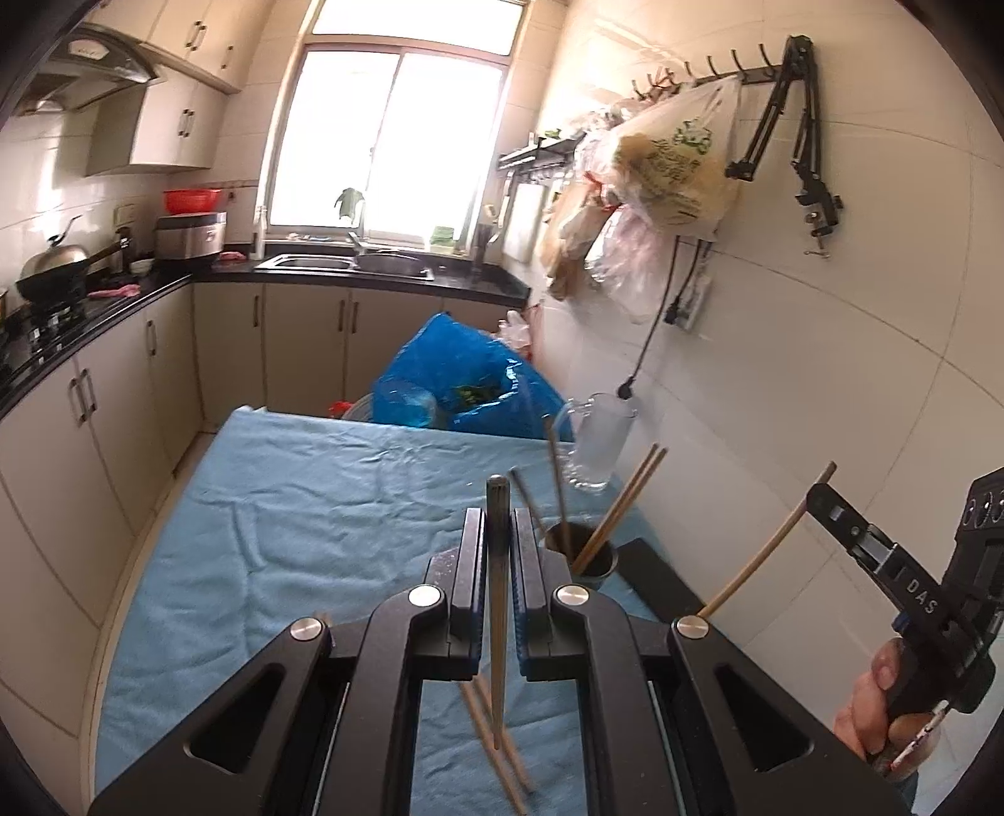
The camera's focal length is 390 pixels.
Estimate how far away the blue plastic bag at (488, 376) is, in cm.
94.2
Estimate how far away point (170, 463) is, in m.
1.14
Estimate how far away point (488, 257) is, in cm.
188.4
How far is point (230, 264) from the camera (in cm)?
127.8
